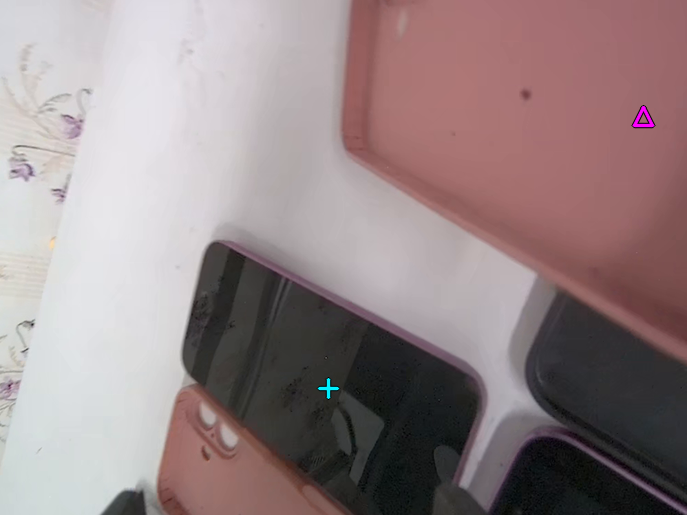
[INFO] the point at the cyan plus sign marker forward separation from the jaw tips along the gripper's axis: 8.8 cm
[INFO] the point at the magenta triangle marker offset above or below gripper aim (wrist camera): Up 7.3 cm
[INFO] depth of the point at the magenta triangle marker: 7.4 cm
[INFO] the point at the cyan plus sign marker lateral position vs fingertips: Right 1.5 cm
